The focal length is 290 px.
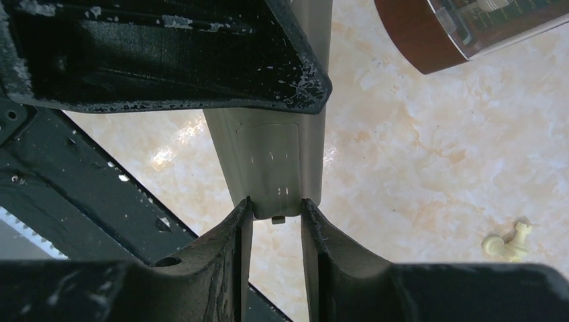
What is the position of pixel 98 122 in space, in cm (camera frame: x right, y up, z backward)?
(-18.4, 4.0, -28.4)

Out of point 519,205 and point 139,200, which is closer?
point 139,200

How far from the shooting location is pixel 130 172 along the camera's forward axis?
0.30 meters

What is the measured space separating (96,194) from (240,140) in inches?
10.24

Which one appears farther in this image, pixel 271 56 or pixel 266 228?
pixel 266 228

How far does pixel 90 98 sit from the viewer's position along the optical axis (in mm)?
70

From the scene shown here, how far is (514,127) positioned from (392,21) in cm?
18.8

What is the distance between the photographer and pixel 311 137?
0.401 ft

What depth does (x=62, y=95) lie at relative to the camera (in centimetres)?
6.7

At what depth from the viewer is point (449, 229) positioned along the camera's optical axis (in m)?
0.34

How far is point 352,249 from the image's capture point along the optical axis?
0.273 feet

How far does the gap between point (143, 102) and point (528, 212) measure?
435 millimetres

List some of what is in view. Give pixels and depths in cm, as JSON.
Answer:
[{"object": "flat battery cover", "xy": [272, 168], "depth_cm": 12.5}]

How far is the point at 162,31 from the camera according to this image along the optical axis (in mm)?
71

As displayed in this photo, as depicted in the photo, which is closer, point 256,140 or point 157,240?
point 256,140

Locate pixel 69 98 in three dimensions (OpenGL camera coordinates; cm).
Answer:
(-5.1, 1.5, -6.8)

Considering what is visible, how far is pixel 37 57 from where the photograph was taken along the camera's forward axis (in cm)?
6.2

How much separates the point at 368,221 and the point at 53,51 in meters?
0.32
